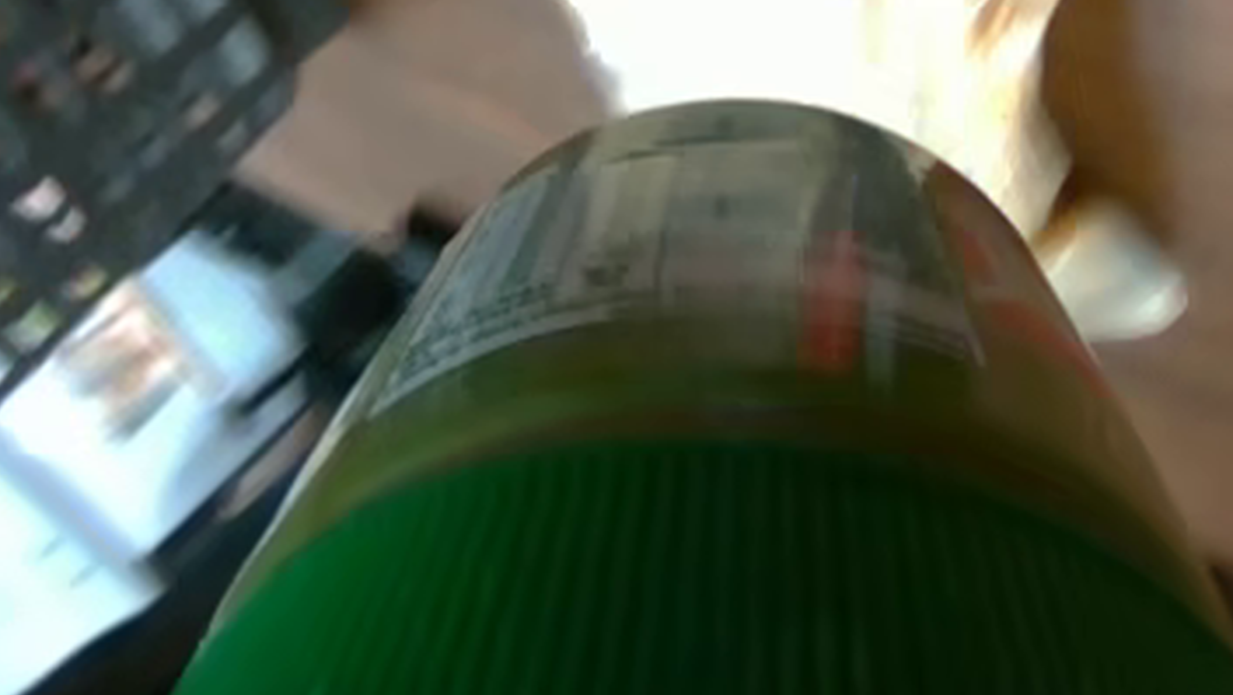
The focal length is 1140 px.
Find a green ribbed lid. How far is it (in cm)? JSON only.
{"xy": [714, 626], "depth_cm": 5.6}
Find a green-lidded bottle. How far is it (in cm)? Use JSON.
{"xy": [728, 553], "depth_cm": 5.9}
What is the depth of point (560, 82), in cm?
40.2
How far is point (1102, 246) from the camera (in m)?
0.266
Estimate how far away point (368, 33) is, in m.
0.470
